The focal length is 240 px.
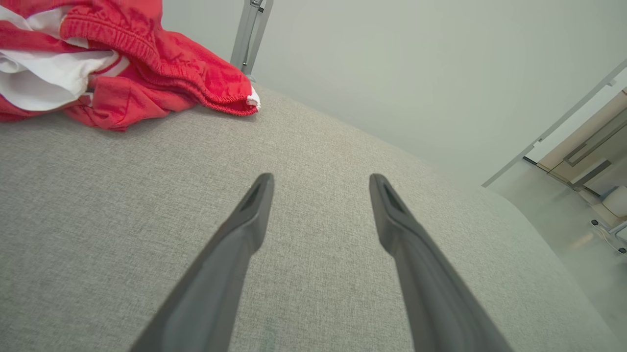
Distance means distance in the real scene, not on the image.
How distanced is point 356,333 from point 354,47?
0.648m

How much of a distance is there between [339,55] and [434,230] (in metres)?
0.530

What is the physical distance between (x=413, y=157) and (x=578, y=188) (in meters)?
3.710

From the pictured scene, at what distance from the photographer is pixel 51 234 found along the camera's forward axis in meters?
0.141

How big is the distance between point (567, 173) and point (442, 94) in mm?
3331

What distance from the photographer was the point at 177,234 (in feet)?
0.565

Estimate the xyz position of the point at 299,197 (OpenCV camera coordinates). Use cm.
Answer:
(-1.4, 2.9, 24.1)

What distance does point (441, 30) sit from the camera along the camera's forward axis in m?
0.594

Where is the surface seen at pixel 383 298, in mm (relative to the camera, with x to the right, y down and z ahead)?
(62, 114, 209)

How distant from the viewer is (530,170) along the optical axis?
8.021 feet

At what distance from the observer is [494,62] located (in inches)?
24.47

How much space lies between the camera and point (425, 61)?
641 millimetres

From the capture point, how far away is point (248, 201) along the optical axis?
86 mm

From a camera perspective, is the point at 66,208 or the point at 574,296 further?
the point at 574,296

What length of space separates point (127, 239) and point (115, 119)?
0.102 meters

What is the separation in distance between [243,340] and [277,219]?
0.092 m

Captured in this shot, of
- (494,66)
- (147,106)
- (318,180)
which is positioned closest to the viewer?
(147,106)

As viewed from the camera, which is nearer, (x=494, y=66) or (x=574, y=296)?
(x=574, y=296)

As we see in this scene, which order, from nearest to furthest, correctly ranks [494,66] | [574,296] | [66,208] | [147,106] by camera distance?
[66,208] < [147,106] < [574,296] < [494,66]

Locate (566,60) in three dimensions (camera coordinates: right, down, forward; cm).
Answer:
(67.2, -29.0, 59.2)

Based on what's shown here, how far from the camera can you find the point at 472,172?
0.842 metres

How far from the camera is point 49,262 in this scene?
133 mm

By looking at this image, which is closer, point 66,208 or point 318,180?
point 66,208
